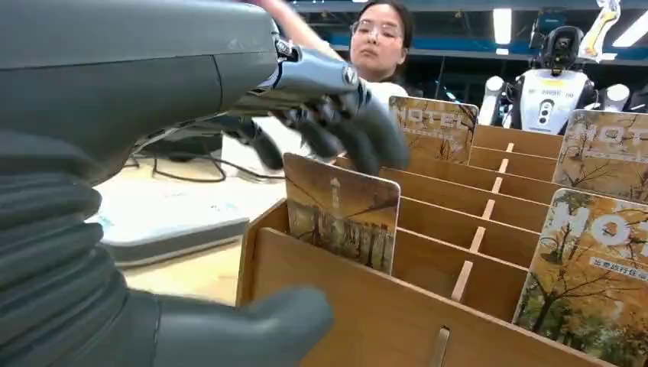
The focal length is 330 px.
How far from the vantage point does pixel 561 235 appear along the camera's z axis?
10.4cm

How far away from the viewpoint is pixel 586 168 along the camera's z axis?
0.15m

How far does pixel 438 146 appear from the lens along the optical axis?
17.9 centimetres

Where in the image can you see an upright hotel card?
(341,210)

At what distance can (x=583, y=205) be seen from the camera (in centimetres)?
10.0

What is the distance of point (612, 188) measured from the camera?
0.15m

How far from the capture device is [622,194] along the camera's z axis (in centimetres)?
14.9

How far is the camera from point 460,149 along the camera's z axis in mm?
174
